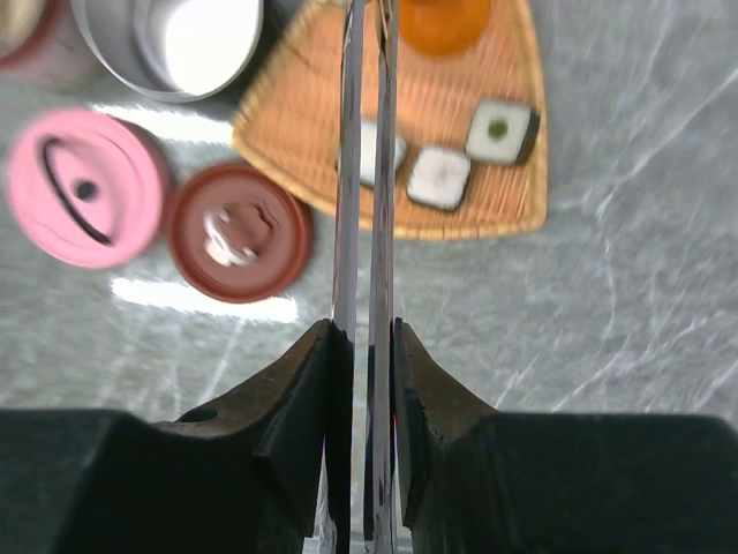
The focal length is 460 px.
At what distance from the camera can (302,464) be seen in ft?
0.280

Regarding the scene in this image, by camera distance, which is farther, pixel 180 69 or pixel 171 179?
pixel 171 179

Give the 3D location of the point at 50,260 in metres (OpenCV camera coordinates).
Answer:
(-0.279, -0.012, 0.382)

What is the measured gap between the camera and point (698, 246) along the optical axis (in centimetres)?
36.4

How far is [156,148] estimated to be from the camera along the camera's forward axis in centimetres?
35.7

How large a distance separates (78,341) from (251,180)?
0.217 meters

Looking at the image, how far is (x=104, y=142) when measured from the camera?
0.343m

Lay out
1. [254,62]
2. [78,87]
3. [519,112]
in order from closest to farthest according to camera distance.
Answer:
[519,112] → [254,62] → [78,87]

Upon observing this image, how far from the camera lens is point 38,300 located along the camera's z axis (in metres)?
0.389

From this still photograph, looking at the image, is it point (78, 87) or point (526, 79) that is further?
point (78, 87)

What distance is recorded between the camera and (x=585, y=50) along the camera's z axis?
1.111 ft

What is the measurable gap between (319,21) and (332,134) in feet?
0.251

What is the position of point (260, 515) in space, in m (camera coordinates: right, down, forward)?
(-0.017, 0.034, 0.063)

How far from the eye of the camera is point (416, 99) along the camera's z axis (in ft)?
1.125

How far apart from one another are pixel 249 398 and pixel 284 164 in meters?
0.273

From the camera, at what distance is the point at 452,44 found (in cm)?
31.1

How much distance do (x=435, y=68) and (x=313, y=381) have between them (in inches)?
11.83
